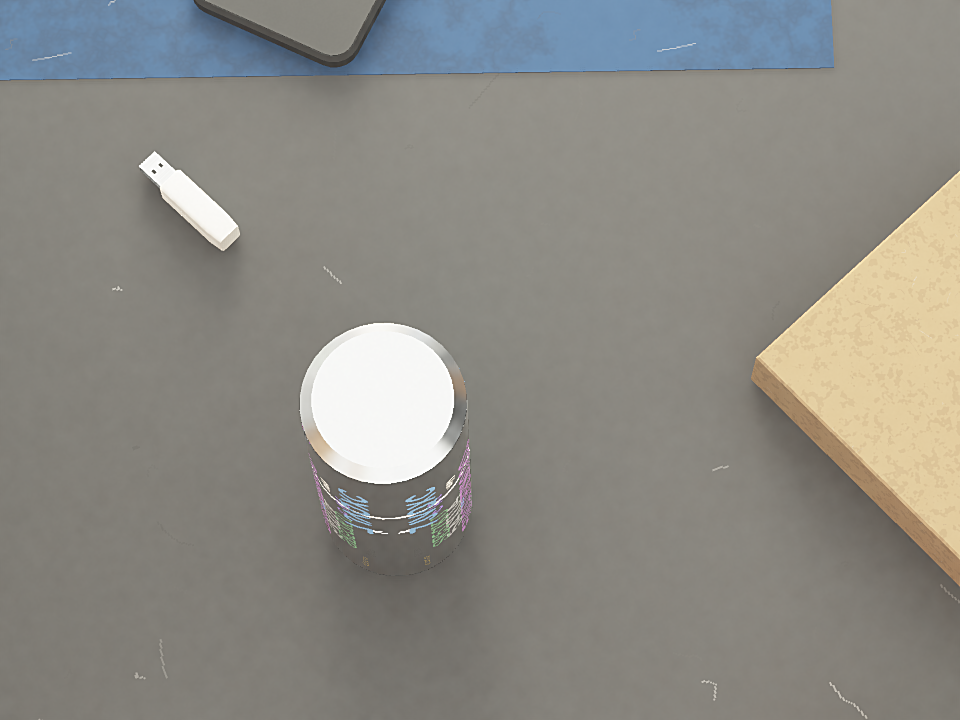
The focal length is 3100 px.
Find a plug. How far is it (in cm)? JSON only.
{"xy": [191, 202], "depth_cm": 112.7}
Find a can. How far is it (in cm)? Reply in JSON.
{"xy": [389, 447], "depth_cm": 97.2}
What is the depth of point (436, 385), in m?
0.978
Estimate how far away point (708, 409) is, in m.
1.114
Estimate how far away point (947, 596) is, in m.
1.093
